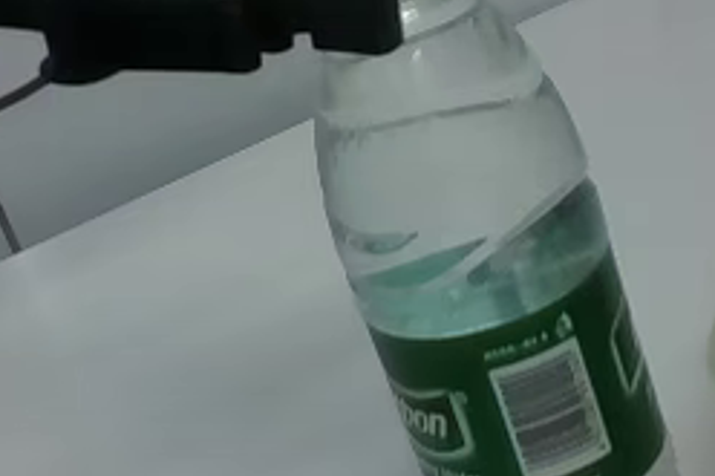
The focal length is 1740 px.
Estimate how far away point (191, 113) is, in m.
0.843
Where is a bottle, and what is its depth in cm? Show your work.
Position in the image: (462, 206)
Opposite edges: (349, 277), (597, 199)
Size in pixels = √((597 - 349)² + (277 - 199)²) = 260 px
Physical size ≈ 5.8 cm
Depth = focal length × physical size / size in pixels = 1740 × 5.8 / 260 = 38.8 cm
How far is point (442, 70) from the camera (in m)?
0.365
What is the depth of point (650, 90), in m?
0.728
